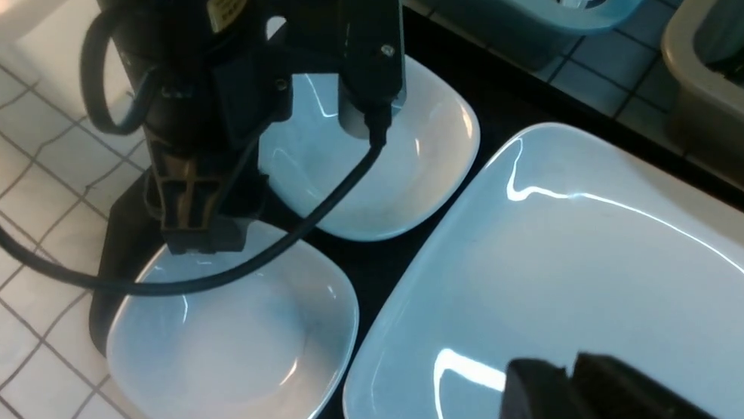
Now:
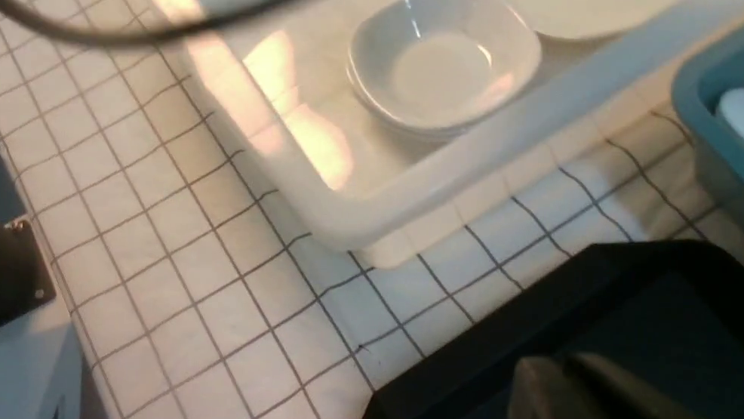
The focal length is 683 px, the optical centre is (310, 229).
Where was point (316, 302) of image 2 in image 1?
[33, 164]
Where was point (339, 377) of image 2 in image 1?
[73, 222]
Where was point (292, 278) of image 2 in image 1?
[2, 149]
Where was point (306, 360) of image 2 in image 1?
[35, 220]
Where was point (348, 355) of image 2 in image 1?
[77, 200]
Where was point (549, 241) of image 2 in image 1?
hidden
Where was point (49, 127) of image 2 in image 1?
out of view
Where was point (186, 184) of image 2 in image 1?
out of view
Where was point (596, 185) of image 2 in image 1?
out of view
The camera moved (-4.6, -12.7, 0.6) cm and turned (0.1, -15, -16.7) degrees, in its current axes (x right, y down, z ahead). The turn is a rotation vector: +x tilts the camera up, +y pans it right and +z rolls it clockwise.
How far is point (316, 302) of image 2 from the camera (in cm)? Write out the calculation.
In image 1: (33, 164)
Lens distortion: small
With the camera's turn undone = (33, 164) rotated by (-0.1, 15, 16.7) degrees = (251, 122)
Parallax in y = 122 - 302 = -180 px
Pixels from centre = 122 - 229 = -107 px
Depth = (focal length × move down - pixels from centre × move ahead) / parallax = (683 × (-12.7) - (-107) × 0.6) / (-180) = (-8674.1 - (-64.2)) / (-180) = -8609.9 / (-180) = 47.8 cm
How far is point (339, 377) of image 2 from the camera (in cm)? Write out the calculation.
In image 1: (73, 222)
Lens distortion: small
With the camera's turn undone = (73, 222) rotated by (-0.1, 15, 16.7) degrees = (269, 184)
Parallax in y = 184 - 377 = -193 px
Pixels from centre = 184 - 229 = -45 px
Depth = (focal length × move down - pixels from centre × move ahead) / parallax = (683 × (-12.7) - (-45) × 0.6) / (-193) = (-8674.1 - (-27)) / (-193) = -8647.1 / (-193) = 44.8 cm
